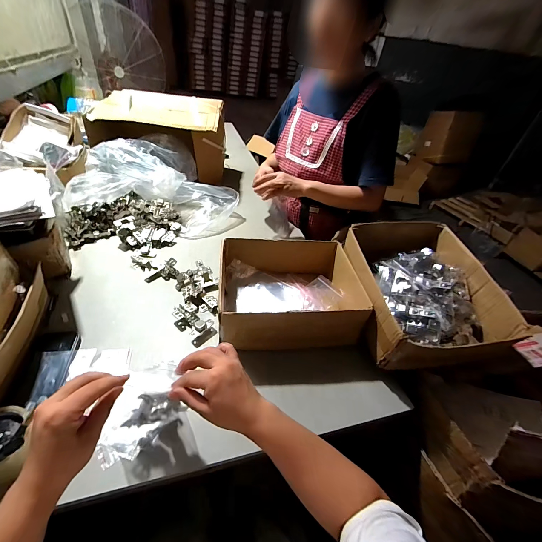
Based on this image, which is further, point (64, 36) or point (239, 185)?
point (64, 36)

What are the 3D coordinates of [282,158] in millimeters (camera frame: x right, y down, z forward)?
(37, -399, 963)

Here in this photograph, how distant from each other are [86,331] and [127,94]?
0.95 meters

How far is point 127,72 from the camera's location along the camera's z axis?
2.09 metres

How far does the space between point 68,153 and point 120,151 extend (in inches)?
9.75

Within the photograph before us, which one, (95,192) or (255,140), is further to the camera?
(255,140)

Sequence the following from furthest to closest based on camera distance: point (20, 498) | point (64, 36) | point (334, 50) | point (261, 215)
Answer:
point (64, 36) > point (334, 50) > point (261, 215) > point (20, 498)

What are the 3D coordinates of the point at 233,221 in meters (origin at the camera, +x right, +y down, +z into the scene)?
(-0.138, -0.179, 0.972)

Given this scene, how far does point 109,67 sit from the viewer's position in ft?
6.54

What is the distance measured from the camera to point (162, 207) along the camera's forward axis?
0.93 metres

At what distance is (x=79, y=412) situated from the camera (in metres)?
0.28

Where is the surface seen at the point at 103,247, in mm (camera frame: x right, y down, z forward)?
(-511, -72, 795)

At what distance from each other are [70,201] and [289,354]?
2.681ft

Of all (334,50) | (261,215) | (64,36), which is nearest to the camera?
(261,215)

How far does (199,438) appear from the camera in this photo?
17.93 inches

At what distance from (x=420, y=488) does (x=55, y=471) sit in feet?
2.11

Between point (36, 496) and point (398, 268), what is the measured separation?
27.08 inches

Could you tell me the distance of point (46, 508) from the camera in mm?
257

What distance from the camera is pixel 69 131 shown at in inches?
38.76

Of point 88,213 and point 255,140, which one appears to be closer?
point 88,213

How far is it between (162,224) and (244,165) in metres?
0.69

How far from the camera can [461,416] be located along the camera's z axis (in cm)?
57.0

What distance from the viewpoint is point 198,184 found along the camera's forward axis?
3.219 ft
